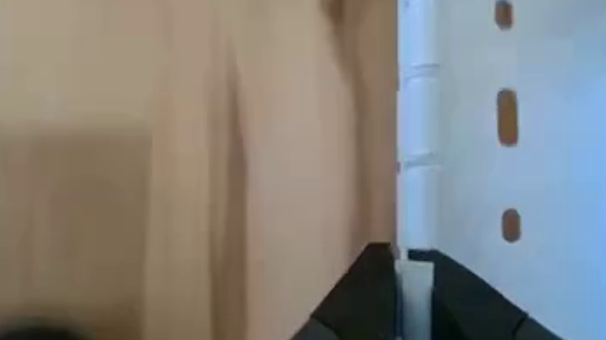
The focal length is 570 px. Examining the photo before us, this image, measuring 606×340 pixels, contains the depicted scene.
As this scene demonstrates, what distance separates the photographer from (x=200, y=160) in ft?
0.491

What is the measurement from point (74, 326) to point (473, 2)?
13.0 cm

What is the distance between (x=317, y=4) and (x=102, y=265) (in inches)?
3.50

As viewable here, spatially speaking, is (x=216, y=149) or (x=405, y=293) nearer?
(x=405, y=293)

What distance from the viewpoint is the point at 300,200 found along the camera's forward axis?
5.75 inches

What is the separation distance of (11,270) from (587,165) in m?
0.146

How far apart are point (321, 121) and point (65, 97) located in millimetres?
68

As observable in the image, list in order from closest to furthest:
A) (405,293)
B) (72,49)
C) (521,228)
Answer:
(405,293), (521,228), (72,49)

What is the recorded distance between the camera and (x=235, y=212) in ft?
0.481

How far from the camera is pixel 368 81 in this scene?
151 mm

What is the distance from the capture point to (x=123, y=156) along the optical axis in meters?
0.151

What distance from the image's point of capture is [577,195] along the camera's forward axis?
0.438 ft

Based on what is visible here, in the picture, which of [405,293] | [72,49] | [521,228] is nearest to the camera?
[405,293]

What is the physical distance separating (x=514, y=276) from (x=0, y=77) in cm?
14.2

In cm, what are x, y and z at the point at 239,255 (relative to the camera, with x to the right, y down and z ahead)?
(-1.6, 2.2, 14.5)

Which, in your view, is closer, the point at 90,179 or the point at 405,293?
the point at 405,293

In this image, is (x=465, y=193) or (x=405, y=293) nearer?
(x=405, y=293)

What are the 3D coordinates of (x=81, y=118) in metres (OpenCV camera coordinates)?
(-0.058, -0.014, 0.154)

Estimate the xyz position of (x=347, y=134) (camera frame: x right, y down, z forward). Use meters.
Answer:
(0.012, -0.009, 0.149)

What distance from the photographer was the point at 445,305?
0.252 ft

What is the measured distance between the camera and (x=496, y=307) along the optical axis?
0.076m

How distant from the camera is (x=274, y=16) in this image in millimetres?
156
